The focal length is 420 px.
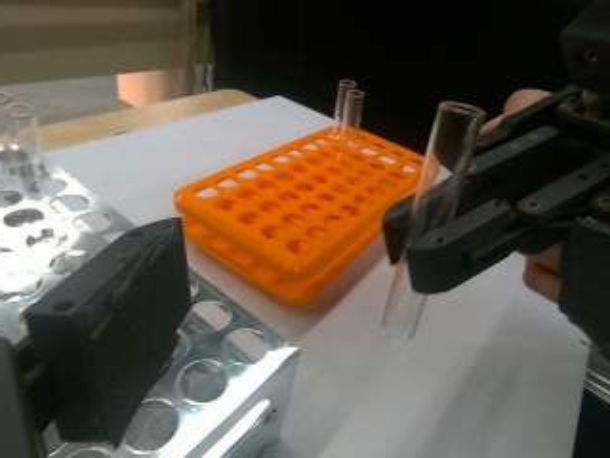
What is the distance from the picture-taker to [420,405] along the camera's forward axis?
24.9 centimetres

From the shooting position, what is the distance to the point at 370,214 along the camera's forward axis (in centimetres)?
32.8

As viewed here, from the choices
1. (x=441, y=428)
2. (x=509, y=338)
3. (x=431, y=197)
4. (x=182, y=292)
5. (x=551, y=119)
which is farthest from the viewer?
(x=509, y=338)

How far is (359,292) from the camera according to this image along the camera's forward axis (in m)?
0.324

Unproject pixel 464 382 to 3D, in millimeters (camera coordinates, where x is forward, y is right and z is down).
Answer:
(267, 105, 102)

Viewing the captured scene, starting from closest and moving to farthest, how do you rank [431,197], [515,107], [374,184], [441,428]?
[431,197] → [515,107] → [441,428] → [374,184]

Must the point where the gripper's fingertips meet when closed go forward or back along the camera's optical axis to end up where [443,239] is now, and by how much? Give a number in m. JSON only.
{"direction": "forward", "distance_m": 0.025}

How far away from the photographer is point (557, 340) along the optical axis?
0.308m

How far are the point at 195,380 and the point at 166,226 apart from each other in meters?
0.095

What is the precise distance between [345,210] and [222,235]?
101 mm

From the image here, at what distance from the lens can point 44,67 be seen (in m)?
1.450

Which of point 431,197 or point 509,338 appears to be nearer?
point 431,197

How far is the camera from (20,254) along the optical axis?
0.204 m

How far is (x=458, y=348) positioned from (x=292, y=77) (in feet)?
4.295

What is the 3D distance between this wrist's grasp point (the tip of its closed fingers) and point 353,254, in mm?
217

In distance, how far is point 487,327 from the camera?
31.1 centimetres

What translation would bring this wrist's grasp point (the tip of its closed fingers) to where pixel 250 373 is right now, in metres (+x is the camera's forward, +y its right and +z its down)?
(0.059, -0.039, 0.057)

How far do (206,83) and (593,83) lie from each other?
5.987ft

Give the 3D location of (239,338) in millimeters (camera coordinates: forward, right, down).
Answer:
(183, -28, 48)

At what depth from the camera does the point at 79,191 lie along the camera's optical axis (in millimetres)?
252

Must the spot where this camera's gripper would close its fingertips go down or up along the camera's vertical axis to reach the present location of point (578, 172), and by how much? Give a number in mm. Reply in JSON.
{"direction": "up", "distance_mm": 23}

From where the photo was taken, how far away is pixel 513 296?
0.345 m

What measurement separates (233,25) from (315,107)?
1.248 ft

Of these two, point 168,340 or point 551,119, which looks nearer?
point 168,340

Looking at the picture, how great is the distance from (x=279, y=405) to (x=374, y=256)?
0.631 ft

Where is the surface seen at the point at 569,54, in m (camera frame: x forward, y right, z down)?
(0.154, 0.103, -0.068)

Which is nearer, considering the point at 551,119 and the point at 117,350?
the point at 117,350
